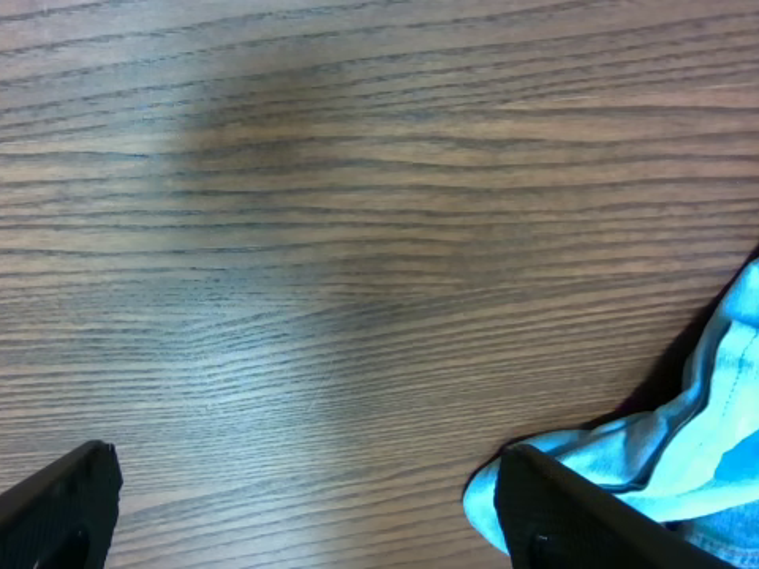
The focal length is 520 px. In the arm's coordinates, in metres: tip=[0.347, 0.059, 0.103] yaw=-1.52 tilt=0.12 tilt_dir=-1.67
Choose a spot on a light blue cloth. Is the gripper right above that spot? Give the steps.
Light blue cloth: pixel (707, 455)
Going straight down, the gripper lands at: (273, 249)
Offset right in the picture ≈ 0.177 m
Offset up in the picture ≈ -0.084 m
Picture right, in the arm's axes = (cos(yaw), sin(yaw)) = (cos(-1.52), sin(-1.52)) = (0.051, -0.999)
Picture up, in the arm's axes = (-sin(yaw), cos(yaw)) = (0.999, 0.051)
Move = offset right × picture right + offset up × picture up = 0.177 × (0.051, -0.999) + (-0.084) × (0.999, 0.051) = (-0.075, -0.181) m
New position = tip + move = (0.347, 0.059) + (-0.075, -0.181) = (0.272, -0.122) m
Length of the move = √((-0.075)² + (-0.181)²) = 0.196 m
Lined up (within 0.02 m)? 0.196 ≥ 0.02, so no
